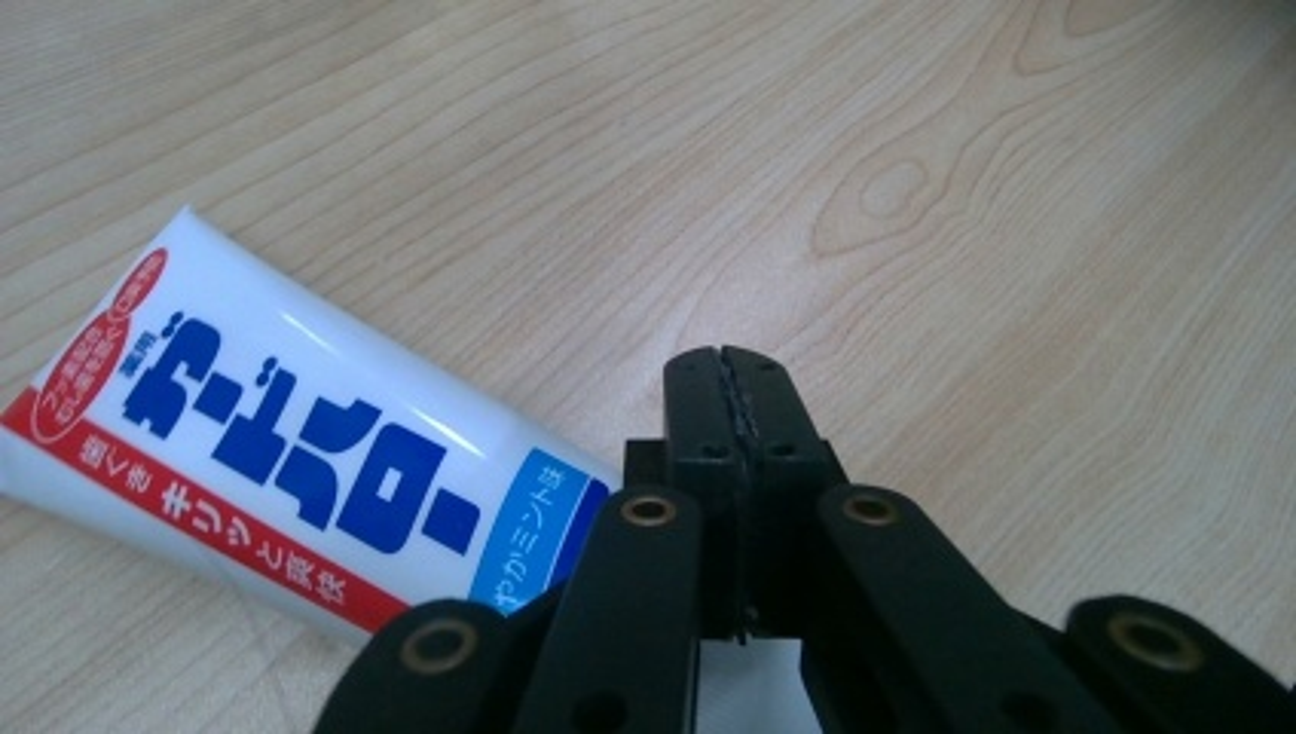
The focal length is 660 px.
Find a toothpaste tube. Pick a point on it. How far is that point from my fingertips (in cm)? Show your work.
Where the fingertips would meet: pixel (708, 405), depth ≈ 11.2 cm
Toothpaste tube: pixel (230, 429), depth ≈ 10.7 cm
Forward = object depth − fingertip depth = 10.7 − 11.2 = -0.5 cm
Right of the fingertips ≈ -7.8 cm
Down from the fingertips ≈ 0.4 cm
Straight-line distance = √(forward² + right² + down²) = √((-0.5)² + (-7.8)² + 0.4²) = 7.8 cm
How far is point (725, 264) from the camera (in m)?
0.157
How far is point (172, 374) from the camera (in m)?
0.113
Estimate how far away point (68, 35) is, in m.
0.164
